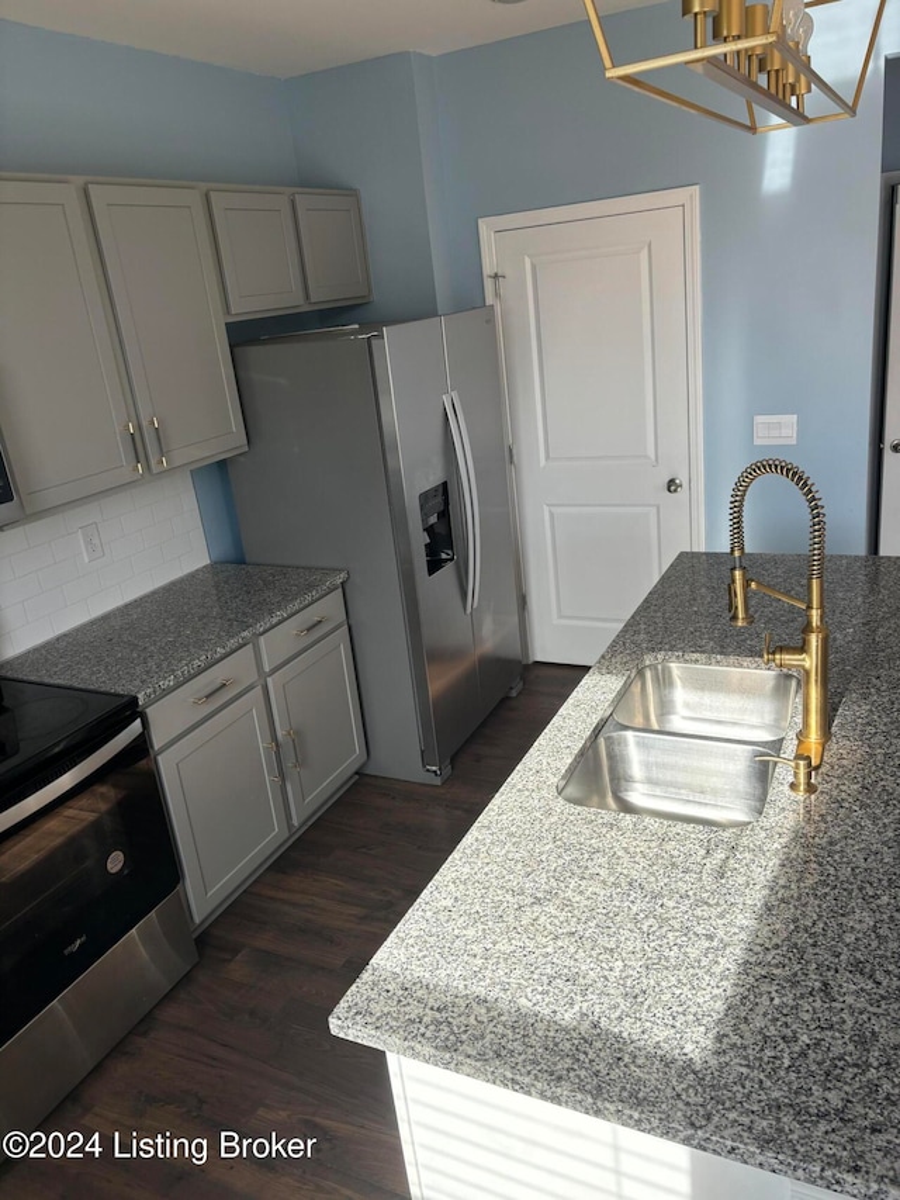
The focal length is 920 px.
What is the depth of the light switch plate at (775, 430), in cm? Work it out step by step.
Endpoints: (752, 430), (798, 430)
Actual size: about 18.1 cm
Size in the image = 798 - 752 = 46 px
Distance from the camera = focal length * actual size / size in the image = 920 * 18.1 / 46 = 362.0 cm
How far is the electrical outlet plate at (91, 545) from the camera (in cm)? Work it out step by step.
Endpoints: (87, 525), (95, 561)
Actual size: about 12.1 cm
Size in the image = sqrt((95 - 87)^2 + (561 - 525)^2) = 37 px
Distance from the camera = focal length * actual size / size in the image = 920 * 12.1 / 37 = 300.9 cm
